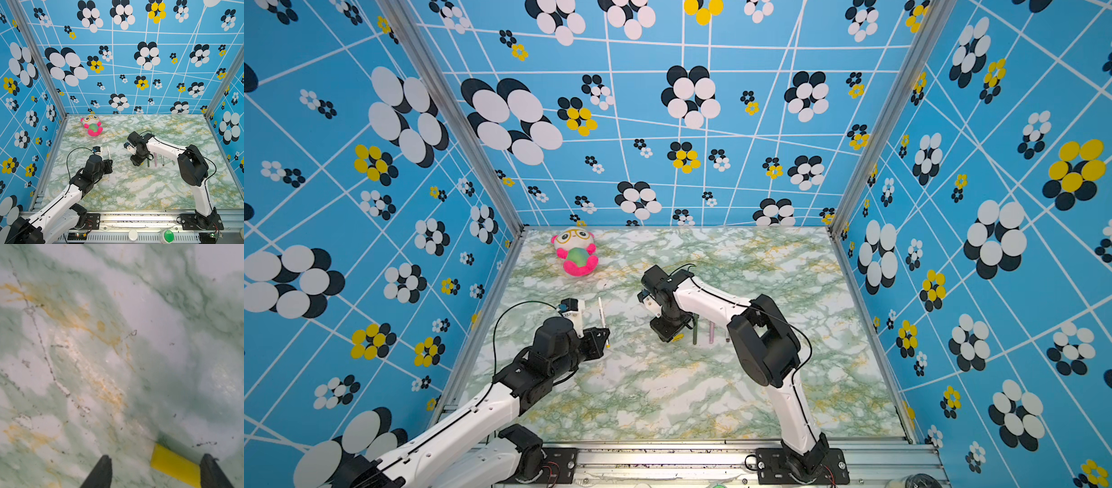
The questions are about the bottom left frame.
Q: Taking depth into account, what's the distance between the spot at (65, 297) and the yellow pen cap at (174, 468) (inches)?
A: 4.3
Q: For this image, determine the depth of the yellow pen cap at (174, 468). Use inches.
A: 4.5
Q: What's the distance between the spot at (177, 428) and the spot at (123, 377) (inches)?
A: 1.7
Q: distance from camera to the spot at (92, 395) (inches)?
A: 4.6
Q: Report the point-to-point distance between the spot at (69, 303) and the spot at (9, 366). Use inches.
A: 2.0
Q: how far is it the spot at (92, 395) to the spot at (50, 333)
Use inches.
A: 1.5
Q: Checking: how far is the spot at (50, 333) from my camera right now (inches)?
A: 4.3
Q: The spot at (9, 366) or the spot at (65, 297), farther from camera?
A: spot at (9, 366)
